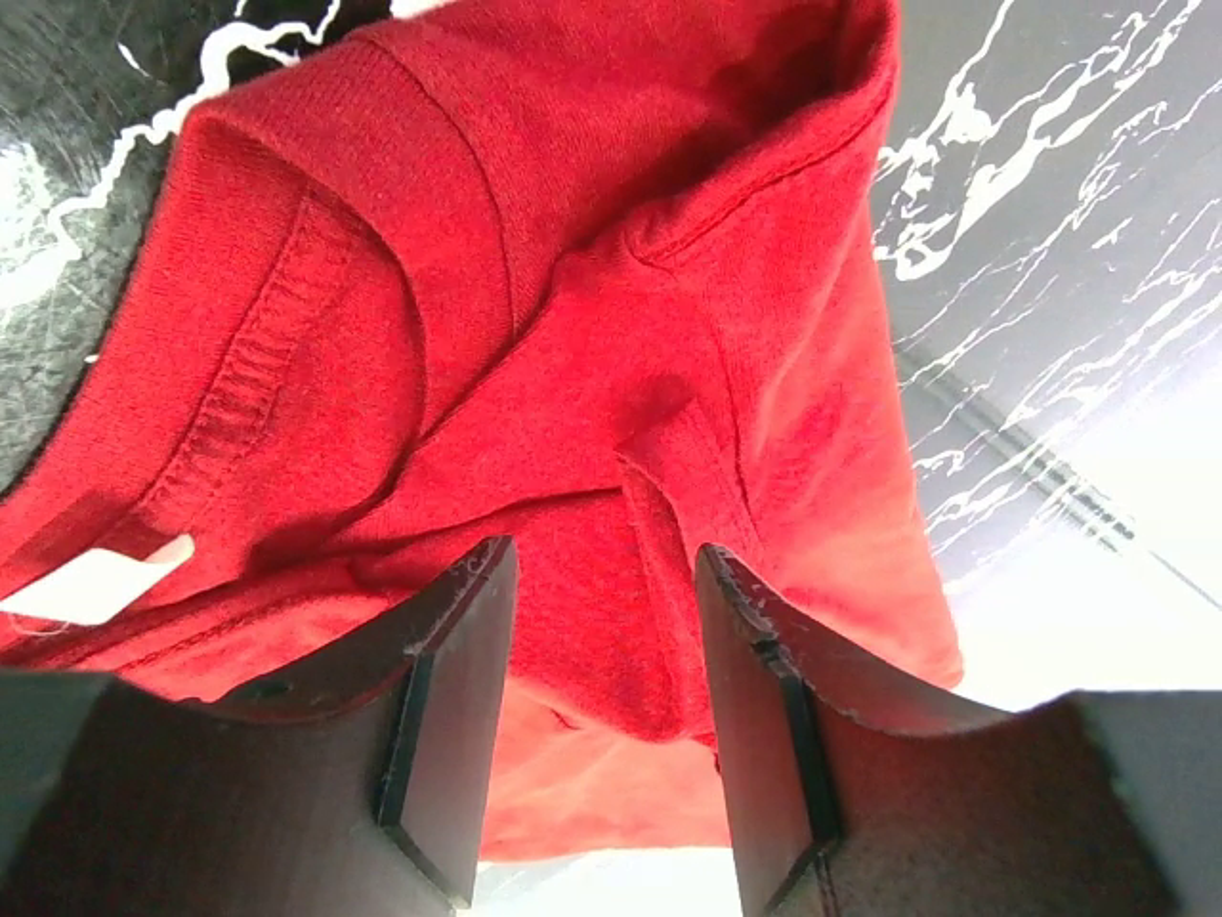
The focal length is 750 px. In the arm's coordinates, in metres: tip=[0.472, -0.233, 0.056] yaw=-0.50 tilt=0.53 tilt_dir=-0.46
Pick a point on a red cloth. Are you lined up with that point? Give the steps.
Red cloth: pixel (506, 266)
Going straight down, the gripper lands at: (529, 451)
Gap right in the image ≈ 0.000 m
Gap up in the image ≈ 0.048 m
Image right, in the arm's axes = (cos(yaw), sin(yaw)) = (cos(-0.50), sin(-0.50)) = (0.878, -0.479)
Image up, in the arm's axes = (-sin(yaw), cos(yaw)) = (0.479, 0.878)
Move = gap right × image right + gap up × image up = 0.000 × (0.878, -0.479) + 0.048 × (0.479, 0.878) = (0.023, 0.042) m
Target = tip + move = (0.472, -0.233) + (0.023, 0.042) = (0.495, -0.191) m
Distance to move = √(0.023² + 0.042²) = 0.048 m
Lined up (within 0.02 m)? 0.048 ≥ 0.02, so no
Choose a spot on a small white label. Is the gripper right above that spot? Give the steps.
Small white label: pixel (100, 581)
Going straight down, the gripper lands at: (529, 451)
Gap right in the image ≈ -0.084 m
Gap up in the image ≈ 0.014 m (measured parallel to the ground, though from here the point appears below the landing spot)
Image right, in the arm's axes = (cos(yaw), sin(yaw)) = (cos(-0.50), sin(-0.50)) = (0.878, -0.479)
Image up, in the arm's axes = (-sin(yaw), cos(yaw)) = (0.479, 0.878)
Move = gap right × image right + gap up × image up = -0.084 × (0.878, -0.479) + 0.014 × (0.479, 0.878) = (-0.067, 0.053) m
Target = tip + move = (0.472, -0.233) + (-0.067, 0.053) = (0.405, -0.180) m
Distance to move = √((-0.067)² + 0.053²) = 0.085 m
Lined up (within 0.02 m)? 0.085 ≥ 0.02, so no
